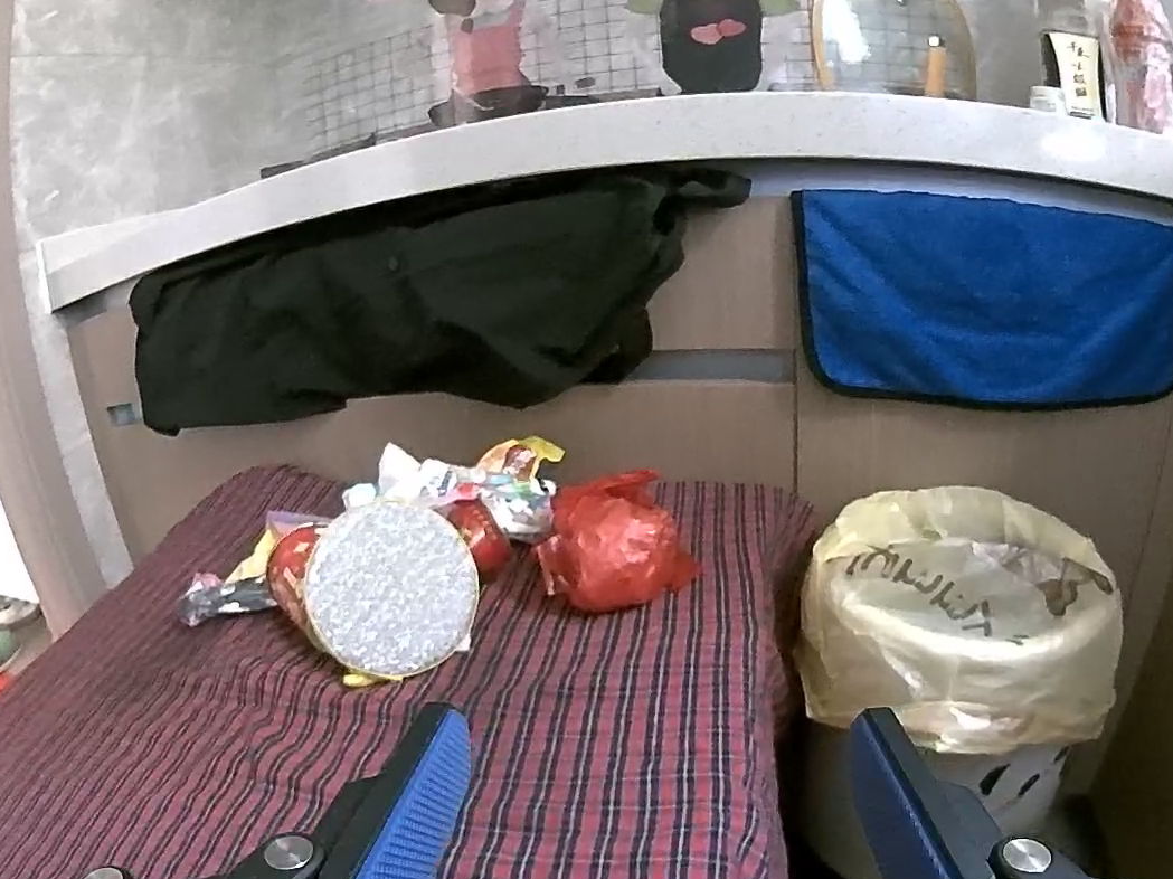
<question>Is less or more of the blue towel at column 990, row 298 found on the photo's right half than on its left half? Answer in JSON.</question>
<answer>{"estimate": "more"}</answer>
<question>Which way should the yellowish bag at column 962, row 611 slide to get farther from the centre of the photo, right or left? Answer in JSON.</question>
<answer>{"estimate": "right"}</answer>
